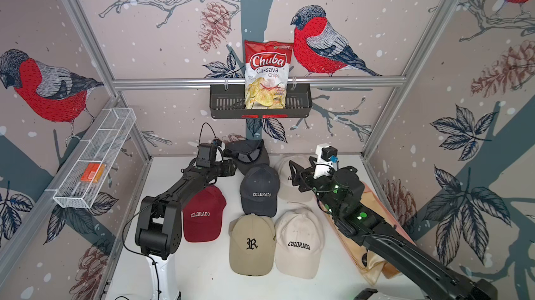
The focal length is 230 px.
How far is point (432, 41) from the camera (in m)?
0.82
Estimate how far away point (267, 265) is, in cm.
86.2
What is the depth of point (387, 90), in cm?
101.7
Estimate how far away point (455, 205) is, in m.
0.76
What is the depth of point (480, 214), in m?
0.68
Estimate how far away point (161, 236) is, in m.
0.53
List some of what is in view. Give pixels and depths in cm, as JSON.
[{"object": "khaki baseball cap", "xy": [252, 237], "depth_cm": 85.8}, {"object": "cream Colorado baseball cap", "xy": [300, 237], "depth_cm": 86.2}, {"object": "Chuba cassava chips bag", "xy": [267, 63], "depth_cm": 86.2}]
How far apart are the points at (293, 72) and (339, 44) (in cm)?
19.0
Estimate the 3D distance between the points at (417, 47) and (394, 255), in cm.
81.6
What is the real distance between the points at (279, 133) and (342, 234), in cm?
74.6
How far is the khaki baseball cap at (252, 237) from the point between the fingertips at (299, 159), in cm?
34.5
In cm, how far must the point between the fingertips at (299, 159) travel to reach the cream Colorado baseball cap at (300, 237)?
32.0
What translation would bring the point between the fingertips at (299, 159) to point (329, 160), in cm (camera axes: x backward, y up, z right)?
13.8, -1.1, 4.3
